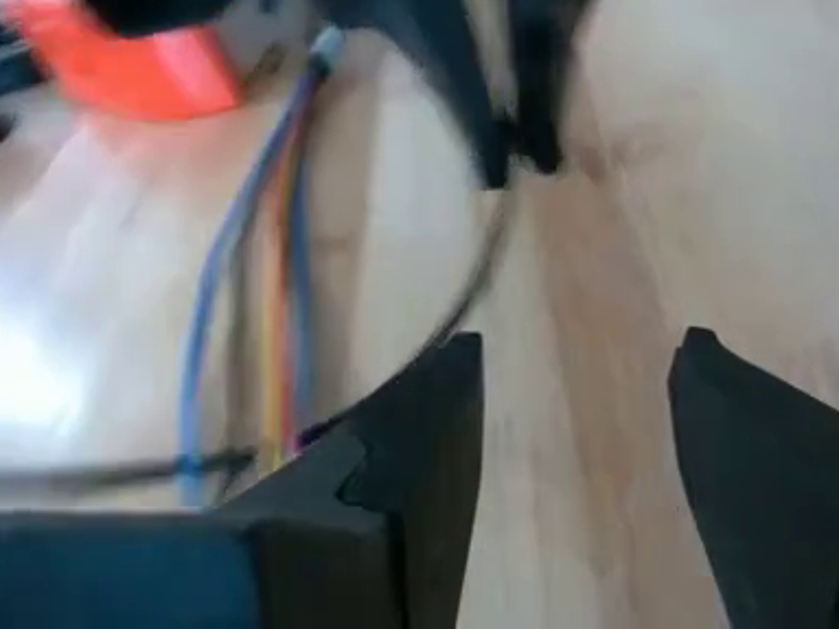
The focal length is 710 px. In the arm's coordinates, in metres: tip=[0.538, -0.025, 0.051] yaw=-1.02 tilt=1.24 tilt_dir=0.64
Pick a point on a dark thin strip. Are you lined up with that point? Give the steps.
Dark thin strip: pixel (458, 314)
Going straight down, the gripper lands at: (632, 542)
Error right in the image ≈ -0.040 m
Error up in the image ≈ 0.071 m
Image right, in the arm's axes = (cos(yaw), sin(yaw)) = (cos(-1.02), sin(-1.02)) = (0.523, -0.852)
Image up, in the arm's axes = (-sin(yaw), cos(yaw)) = (0.852, 0.523)
Move = error right * image right + error up * image up = -0.040 * (0.523, -0.852) + 0.071 * (0.852, 0.523) = (0.040, 0.071) m
Goal = tip + move = (0.538, -0.025) + (0.040, 0.071) = (0.578, 0.046) m
Distance to move = sqrt(0.040^2 + 0.071^2) = 0.081 m
Lined up (within 0.02 m)? 0.081 >= 0.02, so no
